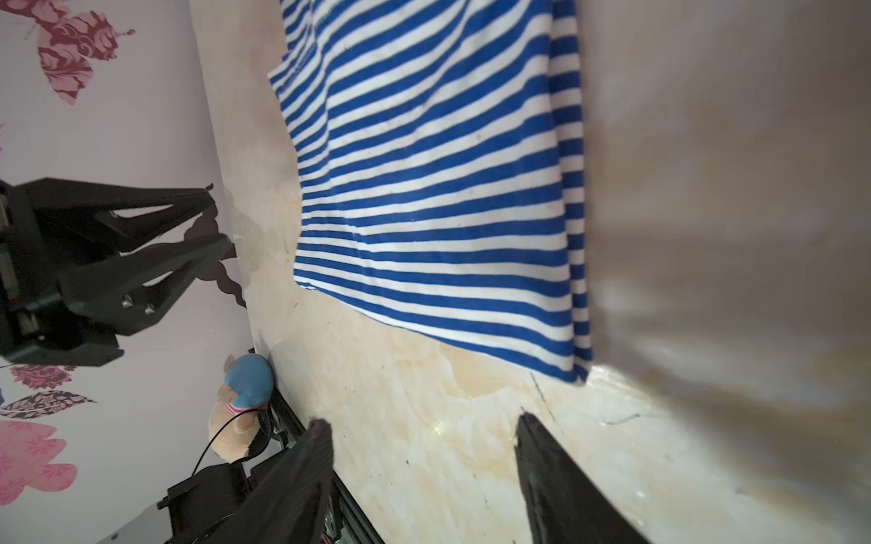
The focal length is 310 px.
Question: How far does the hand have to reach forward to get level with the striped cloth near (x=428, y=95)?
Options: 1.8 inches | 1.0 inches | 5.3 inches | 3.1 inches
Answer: 3.1 inches

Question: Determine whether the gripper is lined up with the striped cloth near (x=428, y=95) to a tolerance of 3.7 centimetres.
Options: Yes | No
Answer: No

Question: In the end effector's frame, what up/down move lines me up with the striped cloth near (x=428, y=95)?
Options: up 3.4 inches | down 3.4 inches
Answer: up 3.4 inches

